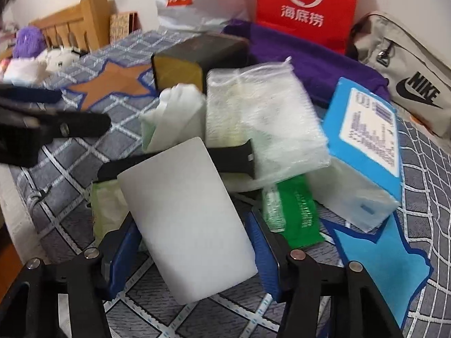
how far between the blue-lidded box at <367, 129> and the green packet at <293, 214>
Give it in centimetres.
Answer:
10.7 centimetres
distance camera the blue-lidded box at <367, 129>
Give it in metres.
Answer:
0.136 metres
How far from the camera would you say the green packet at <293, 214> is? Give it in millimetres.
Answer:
125 millimetres
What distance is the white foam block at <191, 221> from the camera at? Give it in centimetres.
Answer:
9.9 centimetres
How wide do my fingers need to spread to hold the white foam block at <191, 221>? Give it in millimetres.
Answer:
49 millimetres
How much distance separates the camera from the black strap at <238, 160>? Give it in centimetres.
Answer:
14.2 centimetres
